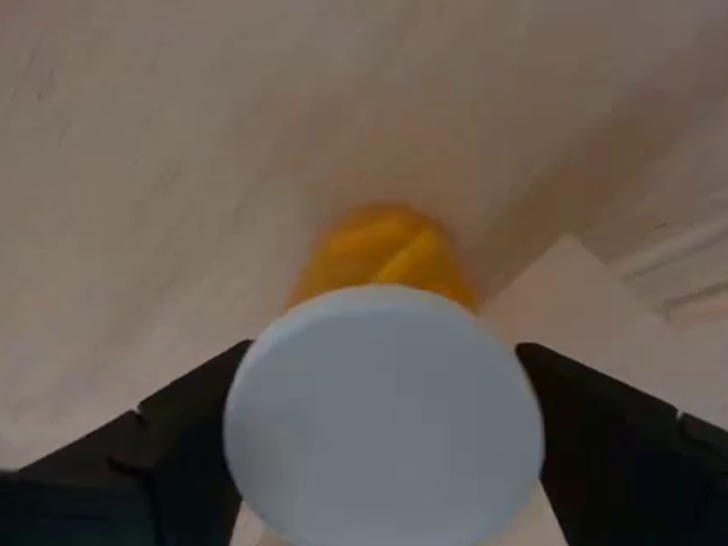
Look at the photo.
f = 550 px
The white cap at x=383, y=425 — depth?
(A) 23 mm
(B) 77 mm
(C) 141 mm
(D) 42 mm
B
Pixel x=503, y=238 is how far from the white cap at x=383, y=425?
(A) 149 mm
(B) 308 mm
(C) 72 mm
C
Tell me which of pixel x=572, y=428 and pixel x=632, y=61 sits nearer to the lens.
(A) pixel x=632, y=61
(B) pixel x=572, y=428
B
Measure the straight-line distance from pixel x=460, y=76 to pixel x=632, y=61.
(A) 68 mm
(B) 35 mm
B
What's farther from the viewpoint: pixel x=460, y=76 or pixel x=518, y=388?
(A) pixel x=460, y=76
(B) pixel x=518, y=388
A
